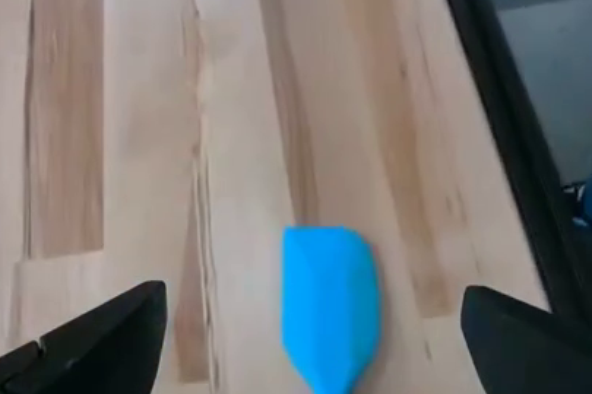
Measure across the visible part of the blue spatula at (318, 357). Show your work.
Actual span ≈ 3.3 cm
Opposite edges: (288, 357), (373, 357)
Span in pixels = 373 - 288 = 85 px
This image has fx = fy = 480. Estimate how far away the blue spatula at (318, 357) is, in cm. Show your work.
Depth = focal length × actual span / span in pixels = 480 × 3.3 / 85 = 18.6 cm
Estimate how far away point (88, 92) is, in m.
0.261
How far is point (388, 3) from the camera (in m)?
0.264
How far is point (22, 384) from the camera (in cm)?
6.2
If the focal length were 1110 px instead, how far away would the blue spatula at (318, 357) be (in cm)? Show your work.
Depth = focal length × actual span / span in pixels = 1110 × 3.3 / 85 = 43.1 cm
